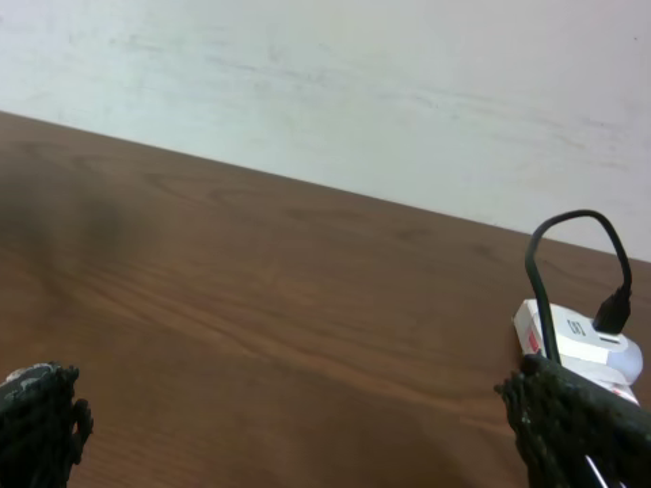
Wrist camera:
How far is the white adapter from where the fingertips are? (in mm)
313
